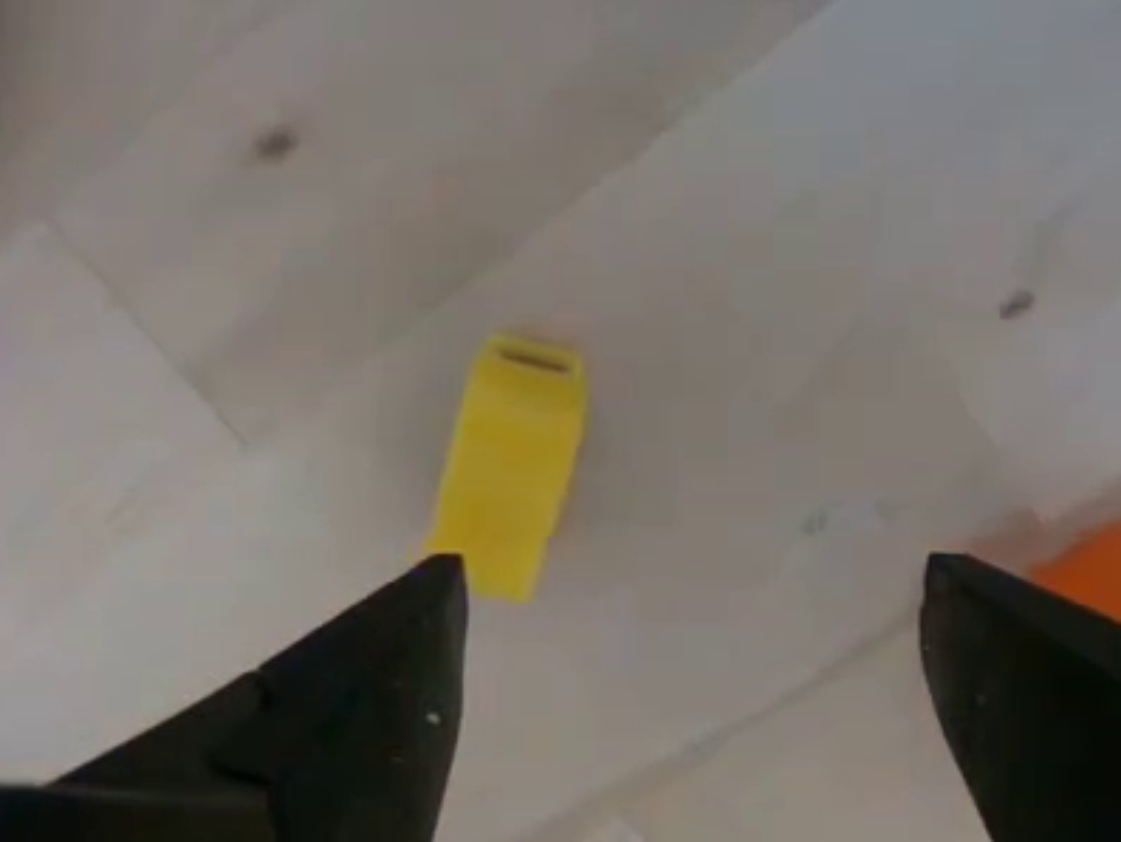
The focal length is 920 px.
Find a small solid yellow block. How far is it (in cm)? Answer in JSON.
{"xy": [509, 459], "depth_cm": 12.2}
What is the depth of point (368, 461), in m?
0.145
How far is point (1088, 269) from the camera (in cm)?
14.2
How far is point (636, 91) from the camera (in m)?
0.132
